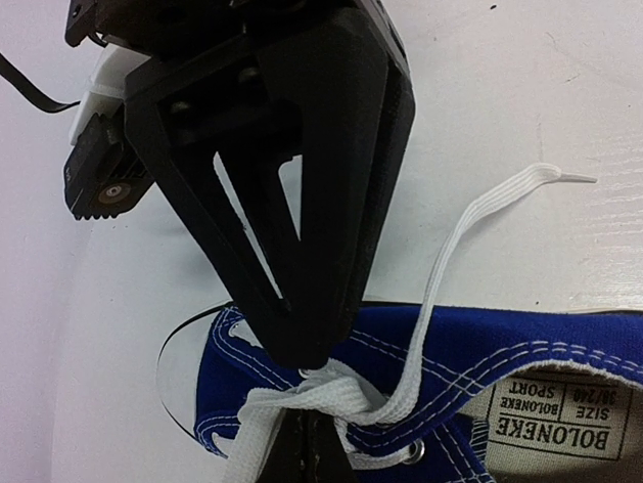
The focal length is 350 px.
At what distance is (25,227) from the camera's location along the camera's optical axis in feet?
1.263

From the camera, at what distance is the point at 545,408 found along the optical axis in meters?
0.090

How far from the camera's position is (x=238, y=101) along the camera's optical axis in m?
0.074

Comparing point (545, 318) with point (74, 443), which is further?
point (74, 443)

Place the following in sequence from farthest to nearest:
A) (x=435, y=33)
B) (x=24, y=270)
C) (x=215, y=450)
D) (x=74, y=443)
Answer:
(x=24, y=270), (x=74, y=443), (x=435, y=33), (x=215, y=450)

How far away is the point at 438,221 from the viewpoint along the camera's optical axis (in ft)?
0.506

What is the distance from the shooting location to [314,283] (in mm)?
77

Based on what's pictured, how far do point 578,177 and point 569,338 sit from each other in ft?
0.308

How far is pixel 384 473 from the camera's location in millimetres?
76

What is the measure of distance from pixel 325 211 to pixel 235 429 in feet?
0.312

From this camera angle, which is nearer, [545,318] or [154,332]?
[545,318]

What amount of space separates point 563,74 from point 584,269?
0.101 meters

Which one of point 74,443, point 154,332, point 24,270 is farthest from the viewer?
point 24,270

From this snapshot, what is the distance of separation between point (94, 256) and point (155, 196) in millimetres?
163

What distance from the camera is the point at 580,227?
115mm

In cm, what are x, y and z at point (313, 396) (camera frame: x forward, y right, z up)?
(8.2, -0.2, -3.9)

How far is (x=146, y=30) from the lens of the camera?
5.9 cm

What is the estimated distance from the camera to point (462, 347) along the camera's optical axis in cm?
7.7

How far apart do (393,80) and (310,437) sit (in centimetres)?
9.3

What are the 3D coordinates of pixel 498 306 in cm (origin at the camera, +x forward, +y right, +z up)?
(12.6, 7.1, -2.6)

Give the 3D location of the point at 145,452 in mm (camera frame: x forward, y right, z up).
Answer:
(218, -138, -169)

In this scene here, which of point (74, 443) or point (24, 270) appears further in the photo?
point (24, 270)

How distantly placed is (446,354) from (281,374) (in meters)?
0.055
